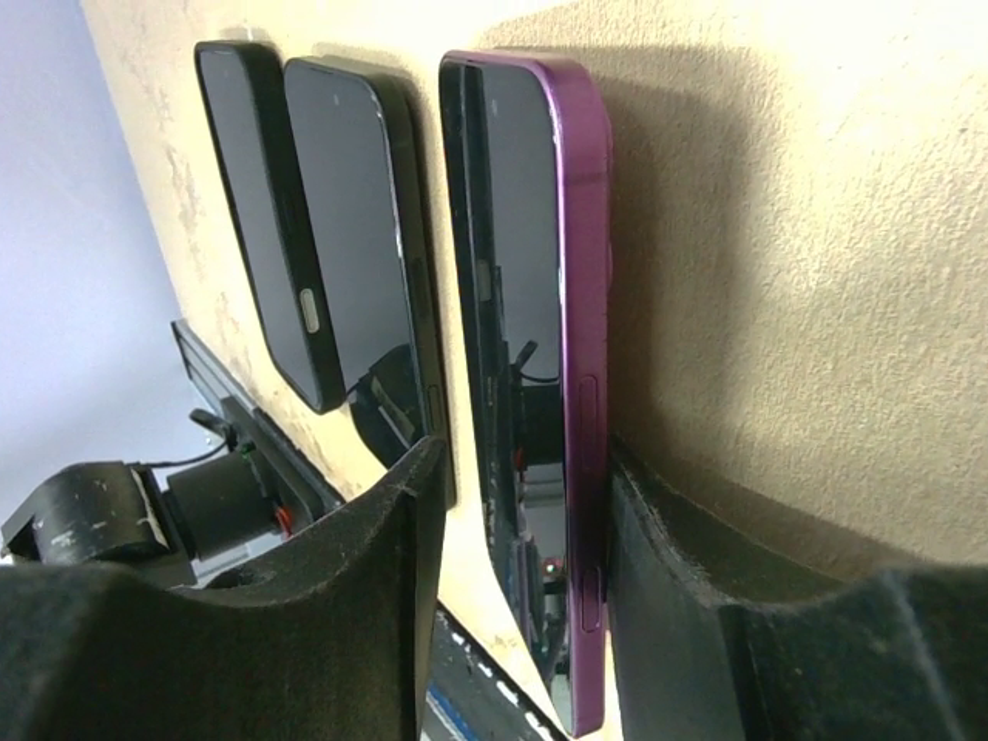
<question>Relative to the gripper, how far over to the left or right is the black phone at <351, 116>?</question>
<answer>4.6cm to the left.</answer>
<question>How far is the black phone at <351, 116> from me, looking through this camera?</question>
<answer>17.7cm.</answer>
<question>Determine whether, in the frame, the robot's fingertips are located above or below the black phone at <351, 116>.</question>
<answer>Below.</answer>
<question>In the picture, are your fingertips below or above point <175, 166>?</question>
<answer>Below.</answer>
